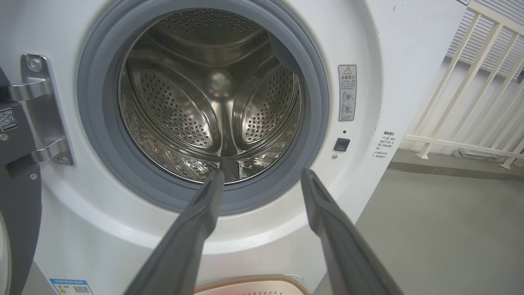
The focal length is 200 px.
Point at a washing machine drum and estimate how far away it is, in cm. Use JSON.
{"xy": [254, 133], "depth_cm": 59.2}
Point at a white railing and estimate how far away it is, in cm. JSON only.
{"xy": [477, 115], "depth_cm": 138.8}
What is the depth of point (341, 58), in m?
0.257
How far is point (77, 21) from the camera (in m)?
0.189
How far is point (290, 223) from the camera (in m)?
0.380
